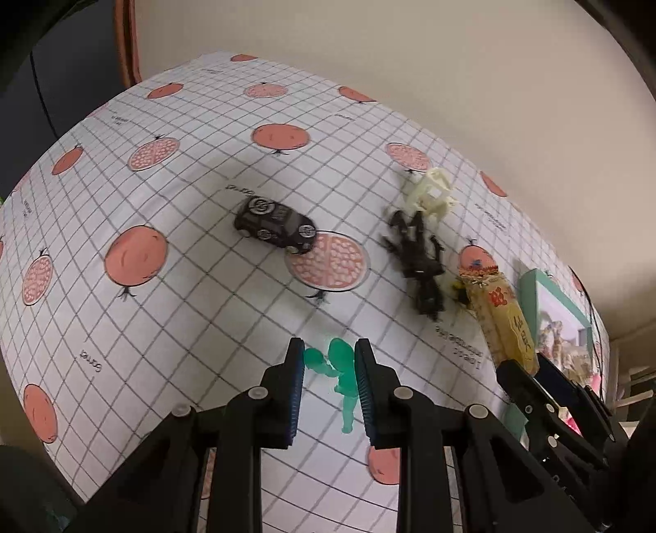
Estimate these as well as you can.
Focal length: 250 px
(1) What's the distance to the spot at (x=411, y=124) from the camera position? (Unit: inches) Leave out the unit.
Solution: 13.8
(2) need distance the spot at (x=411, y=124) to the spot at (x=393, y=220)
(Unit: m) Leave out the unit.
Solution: 0.239
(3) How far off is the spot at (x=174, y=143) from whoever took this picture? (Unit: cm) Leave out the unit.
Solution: 23.7
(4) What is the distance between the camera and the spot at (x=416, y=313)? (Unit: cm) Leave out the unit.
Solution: 21.6
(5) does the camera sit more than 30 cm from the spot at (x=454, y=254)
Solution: no
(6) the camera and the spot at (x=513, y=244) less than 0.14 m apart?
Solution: no
